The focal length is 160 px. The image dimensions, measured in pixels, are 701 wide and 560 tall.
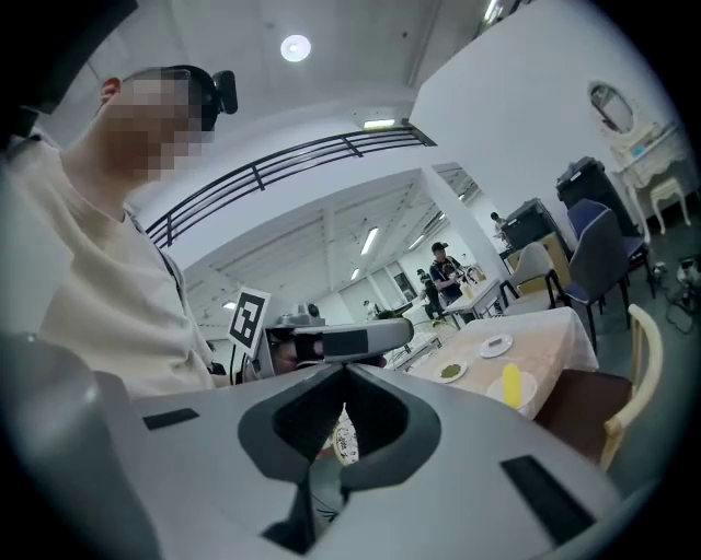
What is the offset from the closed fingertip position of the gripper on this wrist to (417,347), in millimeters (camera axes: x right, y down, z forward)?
(695, 571, 1367)

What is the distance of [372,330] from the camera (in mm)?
133

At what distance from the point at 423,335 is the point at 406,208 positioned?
9.300 feet

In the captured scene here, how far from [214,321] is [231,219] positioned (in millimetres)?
2979

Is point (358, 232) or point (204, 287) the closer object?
point (204, 287)

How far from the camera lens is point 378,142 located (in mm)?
2312

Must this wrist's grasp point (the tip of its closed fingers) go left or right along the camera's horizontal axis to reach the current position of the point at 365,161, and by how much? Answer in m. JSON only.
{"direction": "right", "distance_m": 0.265}

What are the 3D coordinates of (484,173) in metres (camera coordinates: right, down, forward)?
(2.147, -1.720, 1.840)

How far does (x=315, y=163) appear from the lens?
209.7 centimetres

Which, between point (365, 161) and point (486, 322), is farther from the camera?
point (365, 161)

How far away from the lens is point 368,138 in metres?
2.299

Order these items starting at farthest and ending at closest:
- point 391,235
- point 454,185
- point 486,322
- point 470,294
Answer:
point 391,235 > point 454,185 > point 470,294 > point 486,322

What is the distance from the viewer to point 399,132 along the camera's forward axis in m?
2.469

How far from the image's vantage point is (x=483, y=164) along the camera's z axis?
1.778 m

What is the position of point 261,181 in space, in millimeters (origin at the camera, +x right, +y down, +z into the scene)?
(-1170, -1398, 1889)

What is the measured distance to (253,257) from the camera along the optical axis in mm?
2404

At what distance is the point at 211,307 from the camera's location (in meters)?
2.817

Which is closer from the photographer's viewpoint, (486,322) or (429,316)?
(486,322)

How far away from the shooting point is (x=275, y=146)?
83.84 inches

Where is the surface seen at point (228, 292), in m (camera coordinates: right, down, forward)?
(-2.248, 0.176, 2.734)

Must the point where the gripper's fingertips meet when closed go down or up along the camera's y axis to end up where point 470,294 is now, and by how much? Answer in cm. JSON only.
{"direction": "down", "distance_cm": 8.3}

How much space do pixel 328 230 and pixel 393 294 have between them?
3.585m

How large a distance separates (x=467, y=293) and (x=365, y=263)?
147.69 inches

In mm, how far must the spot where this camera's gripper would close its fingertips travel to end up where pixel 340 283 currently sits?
5429

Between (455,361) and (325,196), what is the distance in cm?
200.9

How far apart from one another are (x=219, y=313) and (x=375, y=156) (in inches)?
170.49

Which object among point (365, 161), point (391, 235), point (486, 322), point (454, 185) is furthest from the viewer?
point (391, 235)
